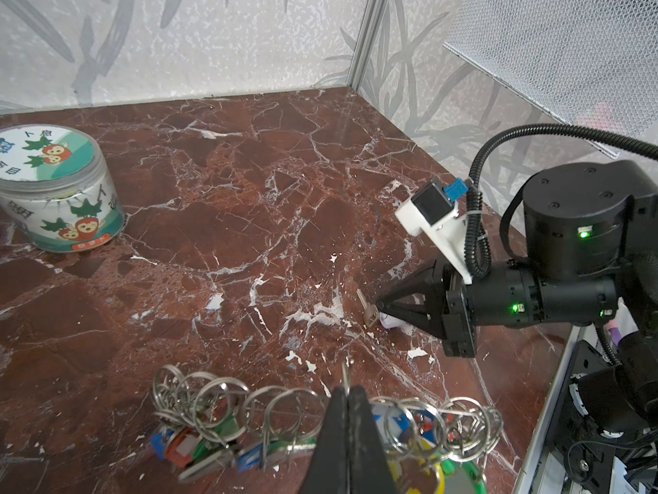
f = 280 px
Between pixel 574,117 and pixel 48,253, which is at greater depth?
Pixel 574,117.

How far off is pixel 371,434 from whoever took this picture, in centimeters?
7.2 centimeters.

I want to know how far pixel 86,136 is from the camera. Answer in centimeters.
29.2 centimeters.

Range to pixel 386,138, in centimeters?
64.6 centimeters.

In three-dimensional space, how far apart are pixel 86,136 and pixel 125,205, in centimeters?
8.8 centimeters.

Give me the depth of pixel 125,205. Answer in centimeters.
36.0 centimeters.

